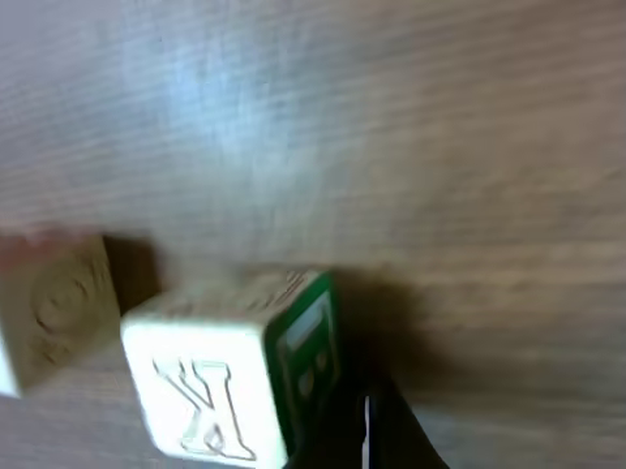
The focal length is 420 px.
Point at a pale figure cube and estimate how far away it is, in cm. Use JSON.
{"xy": [230, 340], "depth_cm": 7.0}
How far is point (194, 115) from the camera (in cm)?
9.3
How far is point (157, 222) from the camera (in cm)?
10.5
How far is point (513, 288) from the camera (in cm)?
8.2
